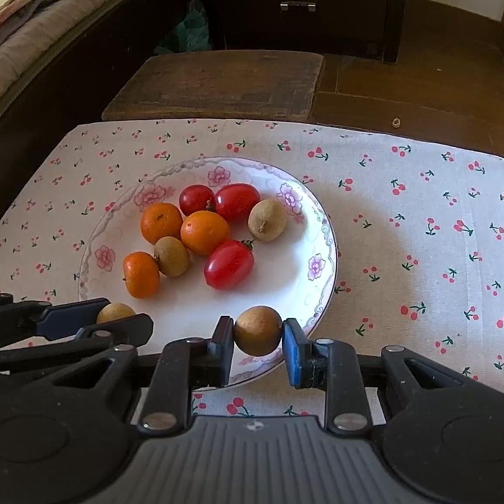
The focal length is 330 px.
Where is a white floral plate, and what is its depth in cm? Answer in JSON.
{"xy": [293, 274], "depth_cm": 22.4}
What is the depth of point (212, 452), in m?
0.049
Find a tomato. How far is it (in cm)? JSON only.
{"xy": [230, 262], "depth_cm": 21.6}
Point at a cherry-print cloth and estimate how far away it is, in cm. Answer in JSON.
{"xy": [448, 270], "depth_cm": 21.6}
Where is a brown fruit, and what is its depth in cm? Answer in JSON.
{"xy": [257, 331], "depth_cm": 13.5}
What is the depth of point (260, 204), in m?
0.231
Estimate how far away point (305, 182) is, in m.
0.279
